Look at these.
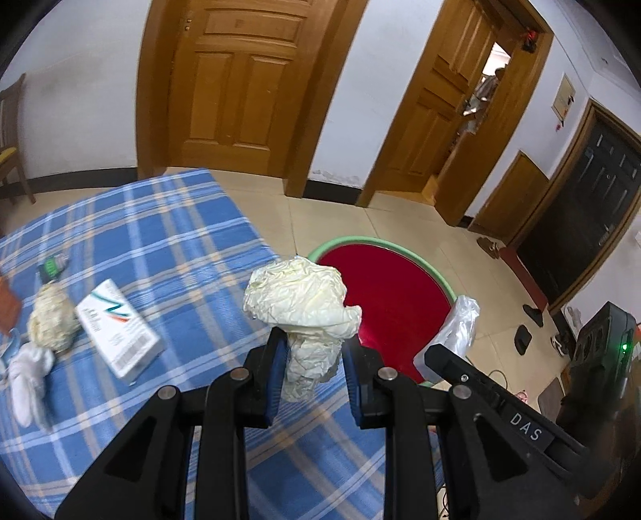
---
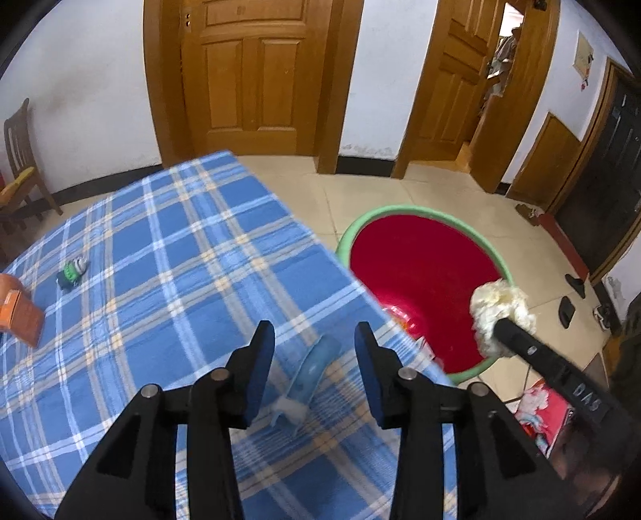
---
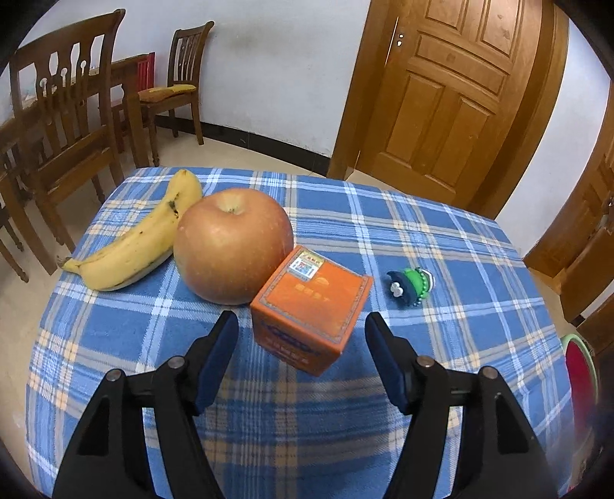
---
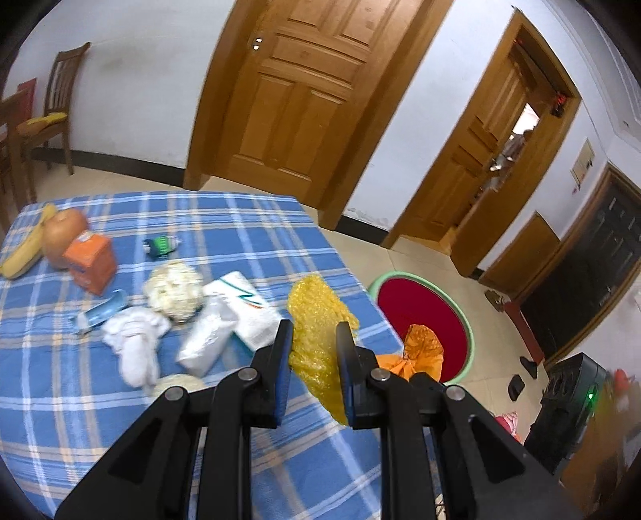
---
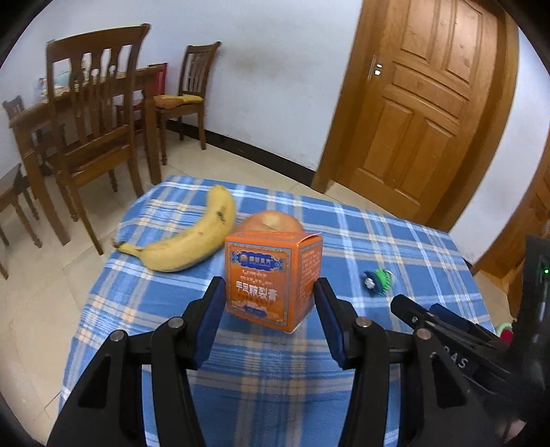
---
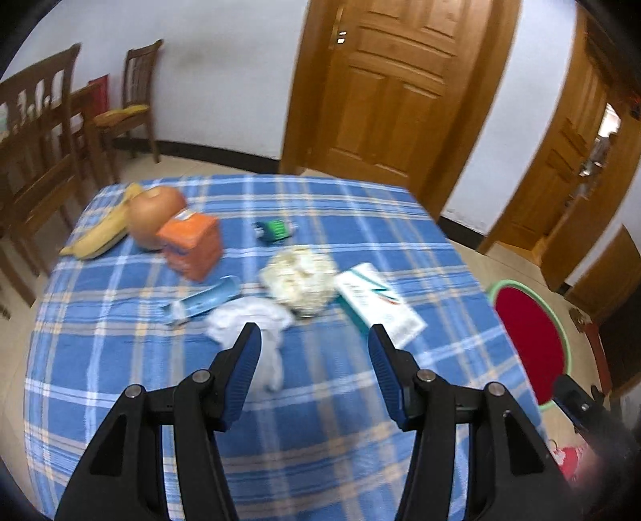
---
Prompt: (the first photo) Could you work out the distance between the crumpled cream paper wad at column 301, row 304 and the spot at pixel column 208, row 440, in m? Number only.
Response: 0.065

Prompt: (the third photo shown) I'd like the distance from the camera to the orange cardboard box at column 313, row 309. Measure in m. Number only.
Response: 0.098

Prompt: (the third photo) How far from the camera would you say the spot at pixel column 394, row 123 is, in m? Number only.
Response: 1.150

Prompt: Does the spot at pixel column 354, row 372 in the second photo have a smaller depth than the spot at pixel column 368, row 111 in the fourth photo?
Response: yes

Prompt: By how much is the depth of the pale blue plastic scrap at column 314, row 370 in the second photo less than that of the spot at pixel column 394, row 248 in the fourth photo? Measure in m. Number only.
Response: 1.531

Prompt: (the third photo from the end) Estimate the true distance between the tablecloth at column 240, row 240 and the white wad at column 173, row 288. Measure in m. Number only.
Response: 0.157

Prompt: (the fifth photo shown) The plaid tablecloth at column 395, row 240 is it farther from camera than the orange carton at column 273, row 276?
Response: yes

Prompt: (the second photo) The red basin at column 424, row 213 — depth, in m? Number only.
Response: 0.327

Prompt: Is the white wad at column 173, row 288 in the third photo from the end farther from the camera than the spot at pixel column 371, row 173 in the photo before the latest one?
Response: no

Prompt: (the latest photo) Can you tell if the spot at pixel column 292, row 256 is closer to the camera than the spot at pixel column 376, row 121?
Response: yes

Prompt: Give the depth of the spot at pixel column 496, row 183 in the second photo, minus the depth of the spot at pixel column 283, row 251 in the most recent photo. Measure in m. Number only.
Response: 1.239

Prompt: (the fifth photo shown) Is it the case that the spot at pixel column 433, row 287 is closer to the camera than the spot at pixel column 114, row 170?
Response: yes

